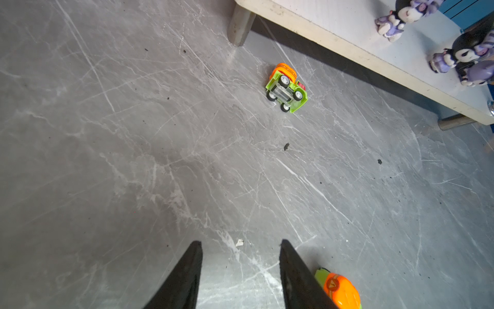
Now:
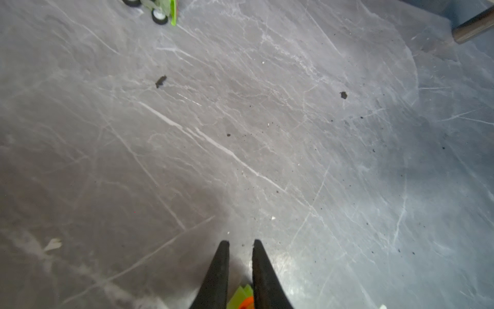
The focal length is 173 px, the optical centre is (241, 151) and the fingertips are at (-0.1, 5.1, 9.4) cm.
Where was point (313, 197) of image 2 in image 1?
[368, 229]
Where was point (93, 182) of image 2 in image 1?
[256, 206]
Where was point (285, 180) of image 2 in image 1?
[352, 216]
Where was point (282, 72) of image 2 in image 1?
[345, 144]
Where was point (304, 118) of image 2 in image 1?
[359, 175]
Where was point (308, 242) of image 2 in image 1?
[367, 260]
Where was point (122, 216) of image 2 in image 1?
[271, 229]
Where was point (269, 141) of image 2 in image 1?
[342, 189]
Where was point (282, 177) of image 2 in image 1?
[350, 213]
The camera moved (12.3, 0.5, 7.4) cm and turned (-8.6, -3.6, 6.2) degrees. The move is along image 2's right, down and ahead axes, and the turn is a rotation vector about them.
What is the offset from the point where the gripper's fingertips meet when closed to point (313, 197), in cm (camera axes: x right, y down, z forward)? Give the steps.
Same point in image 1: (368, 229)
Lens distortion: small
With the camera's turn undone = (368, 229) rotated by (8.6, 3.6, -6.2) degrees = (385, 188)
Disparity in x = 385 - 313 = 72 px
Pixels from centre = 385 - 241 = 144 px
Depth = (focal length * move right - pixels from centre * move ahead) / disparity = (173 * 12.3 - 144 * 7.4) / 72 = (2127.9 - 1065.6) / 72 = 1062.3 / 72 = 14.8 cm
Right of the camera ≈ 6.2 cm
Down from the camera ≈ 3.7 cm
From the fingertips = (right, down, depth) - fingertips = (6.2, 3.7, 14.8) - (-0.1, 5.1, 9.4) = (6.3, -1.4, 5.4) cm
Would closing now pinch that exact spot? no
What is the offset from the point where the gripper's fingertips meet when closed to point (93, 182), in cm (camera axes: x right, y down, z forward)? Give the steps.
Same point in image 1: (256, 206)
Lens distortion: small
With the camera's turn undone = (256, 206) rotated by (8.6, 3.6, -6.2) degrees = (271, 176)
Disparity in x = 271 - 93 = 178 px
Pixels from centre = 271 - 241 = 30 px
Depth = (focal length * move right - pixels from centre * move ahead) / disparity = (173 * 12.3 - 30 * 7.4) / 178 = (2127.9 - 222) / 178 = 1905.9 / 178 = 10.7 cm
Right of the camera = (x - centre x) * depth / focal length = (93 - 241) * 10.7 / 173 = -9.2 cm
Down from the camera = (y - centre y) * depth / focal length = (182 - 151) * 10.7 / 173 = 1.9 cm
From the fingertips = (right, down, depth) - fingertips = (-9.2, 1.9, 10.7) - (-0.1, 5.1, 9.4) = (-9.1, -3.2, 1.3) cm
Would closing now pinch that exact spot? no
